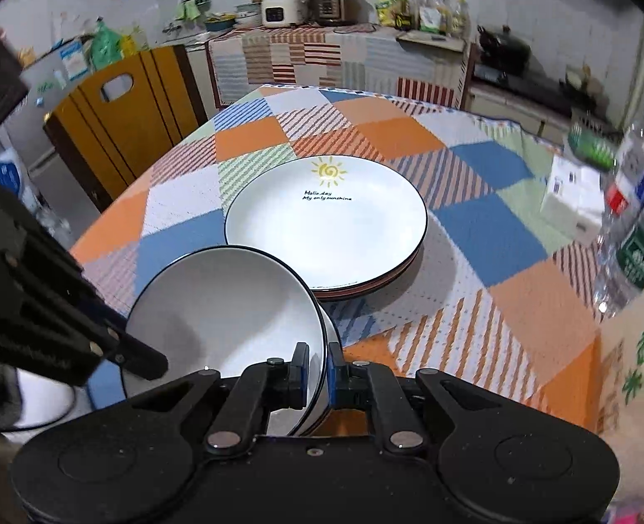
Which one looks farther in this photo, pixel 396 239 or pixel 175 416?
pixel 396 239

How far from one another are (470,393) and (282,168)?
323 mm

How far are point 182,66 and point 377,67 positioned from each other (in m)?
0.866

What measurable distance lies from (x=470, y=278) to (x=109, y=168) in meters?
0.733

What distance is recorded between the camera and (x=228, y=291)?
16.1cm

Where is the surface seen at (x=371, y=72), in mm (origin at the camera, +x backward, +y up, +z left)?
(-1179, 838, -222)

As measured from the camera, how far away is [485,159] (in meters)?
0.428

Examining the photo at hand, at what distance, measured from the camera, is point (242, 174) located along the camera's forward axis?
43.1 cm

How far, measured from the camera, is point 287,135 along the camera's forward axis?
49.3 centimetres

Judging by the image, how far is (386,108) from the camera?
547 mm

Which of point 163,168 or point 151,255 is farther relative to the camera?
point 163,168

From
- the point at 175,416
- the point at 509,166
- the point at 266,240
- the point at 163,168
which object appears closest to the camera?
the point at 175,416

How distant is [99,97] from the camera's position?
490 millimetres

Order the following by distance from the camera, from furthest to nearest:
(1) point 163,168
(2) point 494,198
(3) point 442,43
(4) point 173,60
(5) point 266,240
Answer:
1. (3) point 442,43
2. (4) point 173,60
3. (1) point 163,168
4. (2) point 494,198
5. (5) point 266,240

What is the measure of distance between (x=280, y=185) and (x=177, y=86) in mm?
557

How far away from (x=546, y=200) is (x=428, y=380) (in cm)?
37.1

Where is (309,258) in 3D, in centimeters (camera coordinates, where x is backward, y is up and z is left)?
(-29.4, 0.3, 1.2)

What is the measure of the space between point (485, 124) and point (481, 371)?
501 mm

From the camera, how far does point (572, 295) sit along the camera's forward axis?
26.4 centimetres

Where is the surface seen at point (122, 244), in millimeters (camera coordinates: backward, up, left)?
(-361, 28, 272)

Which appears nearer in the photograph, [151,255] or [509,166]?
[151,255]

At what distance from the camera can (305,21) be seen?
1305 millimetres

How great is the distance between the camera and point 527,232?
0.326 metres
